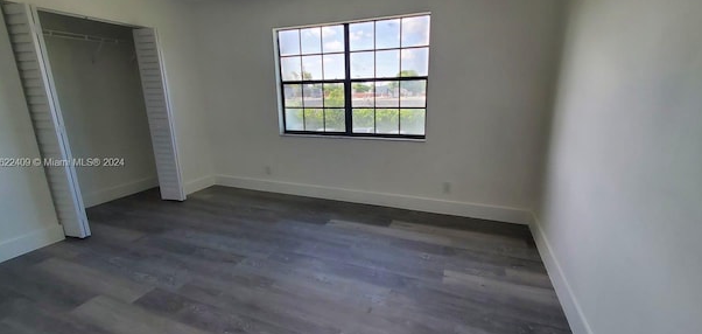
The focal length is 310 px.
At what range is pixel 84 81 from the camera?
3702 millimetres

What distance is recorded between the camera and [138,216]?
3494 mm

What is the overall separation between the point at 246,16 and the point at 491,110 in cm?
304

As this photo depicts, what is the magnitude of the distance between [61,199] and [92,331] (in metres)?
1.68

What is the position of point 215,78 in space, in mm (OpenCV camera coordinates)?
(-1826, -1186, 4168)

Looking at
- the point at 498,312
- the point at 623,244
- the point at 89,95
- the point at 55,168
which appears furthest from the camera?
the point at 89,95

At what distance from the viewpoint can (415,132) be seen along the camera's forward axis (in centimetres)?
340

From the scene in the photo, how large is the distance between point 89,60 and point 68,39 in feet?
0.92

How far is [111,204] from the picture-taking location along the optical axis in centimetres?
385

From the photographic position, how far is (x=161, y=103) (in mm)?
3618

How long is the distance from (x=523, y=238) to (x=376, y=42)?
2447 mm

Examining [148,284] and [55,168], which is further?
[55,168]

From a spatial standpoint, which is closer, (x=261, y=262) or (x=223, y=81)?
(x=261, y=262)

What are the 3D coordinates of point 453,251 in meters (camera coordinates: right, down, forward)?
(0.87, 0.72, 2.64)

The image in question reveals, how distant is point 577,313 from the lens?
1.74 m

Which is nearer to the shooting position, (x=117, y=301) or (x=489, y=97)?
(x=117, y=301)

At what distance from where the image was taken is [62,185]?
2.82 m

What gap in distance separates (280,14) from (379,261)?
295 centimetres

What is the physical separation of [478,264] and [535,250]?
1.94 ft

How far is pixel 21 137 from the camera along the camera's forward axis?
2.63 meters

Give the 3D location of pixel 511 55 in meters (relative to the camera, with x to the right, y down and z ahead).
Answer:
(1.46, -1.02, 2.80)

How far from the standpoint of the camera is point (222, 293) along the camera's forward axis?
2162 mm

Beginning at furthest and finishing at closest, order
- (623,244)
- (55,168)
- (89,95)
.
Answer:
(89,95)
(55,168)
(623,244)
